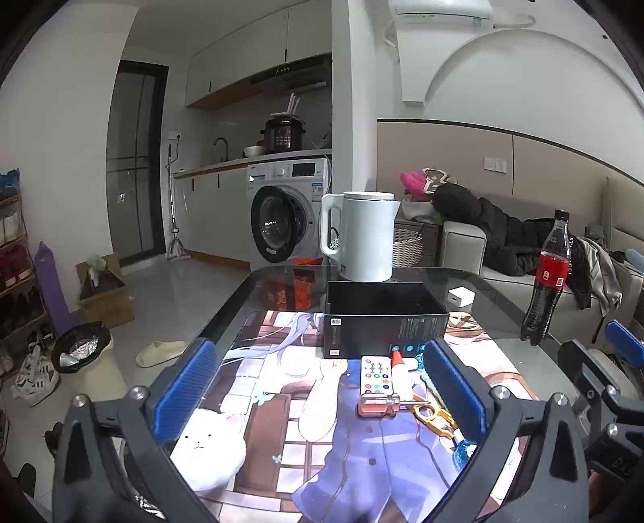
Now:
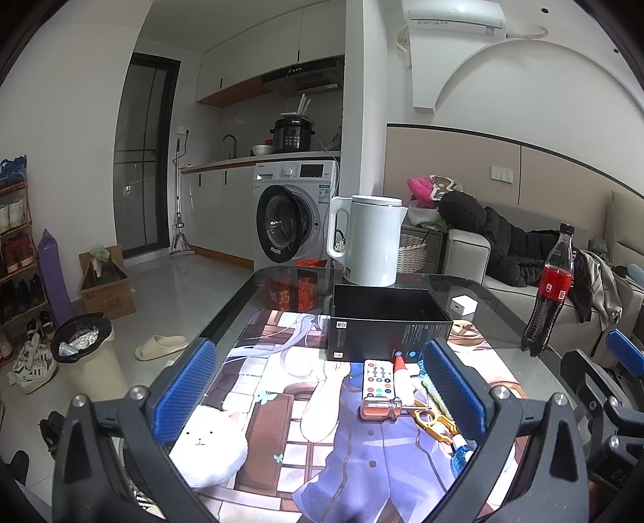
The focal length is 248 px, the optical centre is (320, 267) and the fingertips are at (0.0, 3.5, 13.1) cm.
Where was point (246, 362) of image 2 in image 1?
[243, 364]
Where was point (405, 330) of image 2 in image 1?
[401, 324]
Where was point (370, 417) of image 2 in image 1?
[368, 414]
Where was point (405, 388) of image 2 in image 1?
[403, 383]
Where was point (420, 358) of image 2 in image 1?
[417, 352]
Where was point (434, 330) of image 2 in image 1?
[430, 323]
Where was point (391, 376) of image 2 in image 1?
[389, 372]
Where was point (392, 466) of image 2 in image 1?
[392, 463]
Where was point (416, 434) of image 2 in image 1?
[416, 429]
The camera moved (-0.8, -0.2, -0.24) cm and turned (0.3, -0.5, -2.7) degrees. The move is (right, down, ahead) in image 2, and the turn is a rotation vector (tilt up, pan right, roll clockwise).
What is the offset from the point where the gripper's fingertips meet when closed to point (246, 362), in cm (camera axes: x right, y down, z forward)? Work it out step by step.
In image 1: (243, 364)
Lens distortion: small
Without the rotation = (243, 364) rotated by (-0.3, 0.5, 2.7) degrees = (241, 362)
Shift in x = 241 − 246 = -5 px, too small to triangulate
Estimated depth ≈ 32.1 cm
Right of the camera ≈ -10.4 cm
Down from the camera ≈ 13.5 cm
Offset = (right, down, depth) − fingertips = (-10.4, 13.5, 32.1) − (0.0, 3.5, 13.1) = (-10.4, 10.0, 19.0) cm
Between the fingers? no
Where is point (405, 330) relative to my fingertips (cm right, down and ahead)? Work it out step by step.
In image 1: (401, 324)
Lens distortion: small
Without the rotation = (401, 324) rotated by (-0.3, 0.5, 2.7) degrees = (401, 329)
Shift in x = 401 − 405 = -4 px, too small to triangulate
Estimated depth ≈ 31.4 cm
Right of the camera ≈ 11.5 cm
Down from the camera ≈ 8.5 cm
Offset = (right, down, depth) − fingertips = (11.5, 8.5, 31.4) − (0.0, 3.5, 13.1) = (11.5, 5.0, 18.3) cm
Between the fingers? no
